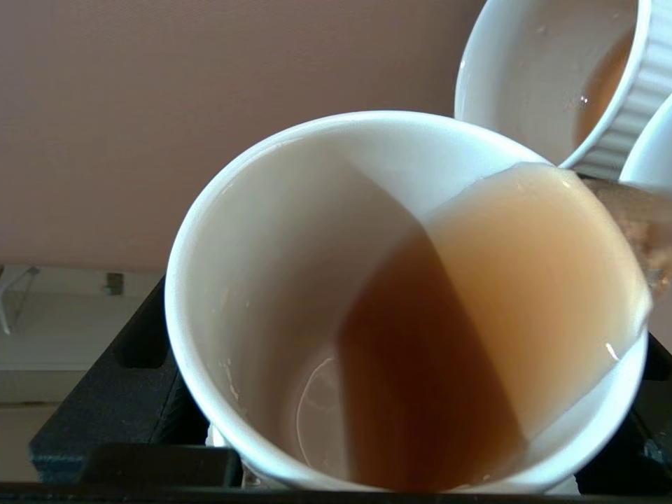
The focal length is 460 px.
What's the straight distance from the small plain white cup seen at (339, 294) over to the spot at pixel (154, 315)?
(a) 0.020 m
(b) 0.111 m
(c) 0.035 m
(d) 0.062 m
-> d
Would the small plain white cup seen at (339, 294) be more than 0.1 m from the camera in this shot?
(a) No
(b) Yes
-> b
Is the spot at pixel (374, 93) nearer to the point the photo was taken from than the spot at pixel (635, 421)?
(a) No
(b) Yes
-> a
Of the two, the spot at pixel (319, 71) and the spot at pixel (222, 253), which is closest to the camera?
(a) the spot at pixel (222, 253)
(b) the spot at pixel (319, 71)
-> a
What depth would a depth sensor at the camera report for the spot at pixel (346, 51)?
(a) 0.387 m
(b) 0.206 m
-> a
Which is farther away in this picture, the spot at pixel (154, 315) or the spot at pixel (341, 64)?
(a) the spot at pixel (154, 315)
(b) the spot at pixel (341, 64)
-> b
I'm wondering how far the spot at pixel (222, 253) is from the spot at pixel (374, 93).
(a) 0.352 m
(b) 0.746 m
-> a
Measure how far the spot at pixel (319, 71) and the spot at pixel (341, 64) are from each other.
-> 0.020 m
